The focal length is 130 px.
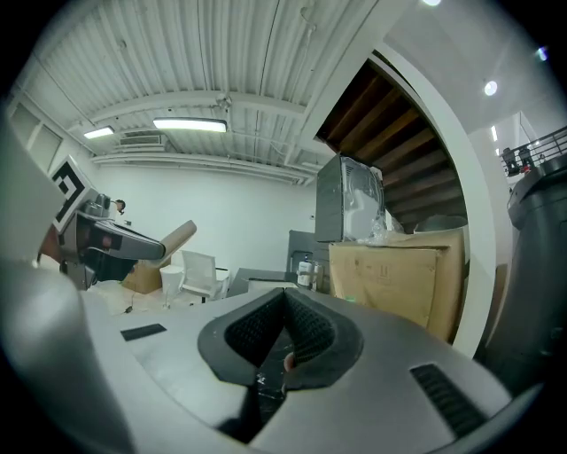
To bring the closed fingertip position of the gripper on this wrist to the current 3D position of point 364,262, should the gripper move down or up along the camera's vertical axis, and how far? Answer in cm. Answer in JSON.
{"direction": "down", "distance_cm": 8.4}

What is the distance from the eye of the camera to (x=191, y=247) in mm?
2354

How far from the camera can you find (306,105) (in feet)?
4.753

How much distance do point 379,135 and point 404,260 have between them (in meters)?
1.732

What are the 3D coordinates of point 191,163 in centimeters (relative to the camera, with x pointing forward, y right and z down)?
(247.9, -207.3, -131.8)

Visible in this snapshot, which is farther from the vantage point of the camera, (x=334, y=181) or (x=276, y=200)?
(x=276, y=200)

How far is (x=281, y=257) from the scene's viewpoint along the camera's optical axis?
8.903 feet

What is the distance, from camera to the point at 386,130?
45.03 inches

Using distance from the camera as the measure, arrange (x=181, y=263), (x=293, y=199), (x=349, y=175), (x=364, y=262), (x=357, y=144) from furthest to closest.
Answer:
1. (x=293, y=199)
2. (x=181, y=263)
3. (x=357, y=144)
4. (x=349, y=175)
5. (x=364, y=262)

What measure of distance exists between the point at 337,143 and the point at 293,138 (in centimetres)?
66.5

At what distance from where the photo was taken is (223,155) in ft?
8.740

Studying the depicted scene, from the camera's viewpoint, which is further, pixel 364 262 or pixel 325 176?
pixel 325 176

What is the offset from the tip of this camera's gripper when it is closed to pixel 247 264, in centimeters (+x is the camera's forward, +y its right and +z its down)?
(243.7, -74.1, 77.6)

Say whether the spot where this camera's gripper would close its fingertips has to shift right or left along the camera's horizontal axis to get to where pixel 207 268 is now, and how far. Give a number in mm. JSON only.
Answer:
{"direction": "left", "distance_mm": 886}

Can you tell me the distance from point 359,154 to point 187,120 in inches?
95.08

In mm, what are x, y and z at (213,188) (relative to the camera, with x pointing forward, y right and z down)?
(2606, -1537, -737)

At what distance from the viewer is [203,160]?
2212 millimetres

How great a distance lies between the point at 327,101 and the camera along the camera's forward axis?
1.138 metres

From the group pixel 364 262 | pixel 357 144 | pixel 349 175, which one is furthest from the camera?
pixel 357 144

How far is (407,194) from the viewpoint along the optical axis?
1445 millimetres

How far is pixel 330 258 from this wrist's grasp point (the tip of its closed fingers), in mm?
615

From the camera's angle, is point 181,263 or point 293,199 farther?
point 293,199

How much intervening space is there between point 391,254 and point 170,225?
3343 millimetres

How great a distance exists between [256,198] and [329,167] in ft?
6.046

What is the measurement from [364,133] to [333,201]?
1.086 m

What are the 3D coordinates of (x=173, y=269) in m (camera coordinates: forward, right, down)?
(1.850, -1.935, 0.797)

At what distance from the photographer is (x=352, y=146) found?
1.615 metres
